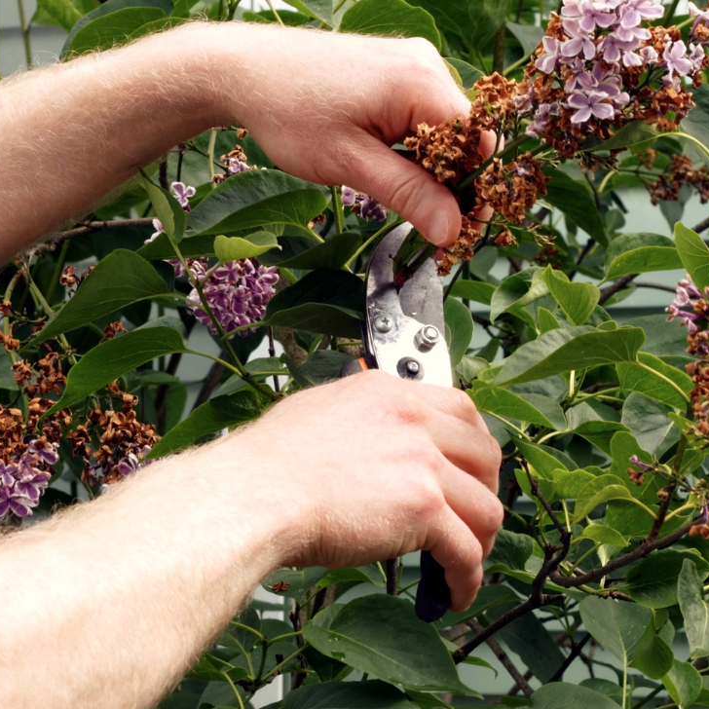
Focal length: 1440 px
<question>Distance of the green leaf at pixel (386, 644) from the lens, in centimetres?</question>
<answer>70.4 centimetres.</answer>
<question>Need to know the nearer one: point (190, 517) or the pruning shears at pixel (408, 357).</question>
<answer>Point (190, 517).</answer>
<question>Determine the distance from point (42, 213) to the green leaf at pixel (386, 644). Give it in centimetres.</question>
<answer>32.4 centimetres.</answer>
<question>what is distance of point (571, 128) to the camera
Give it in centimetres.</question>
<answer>60.7 centimetres.</answer>
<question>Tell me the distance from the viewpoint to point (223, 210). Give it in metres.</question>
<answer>0.727 metres.</answer>
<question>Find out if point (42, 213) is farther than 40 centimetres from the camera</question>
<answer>Yes.</answer>
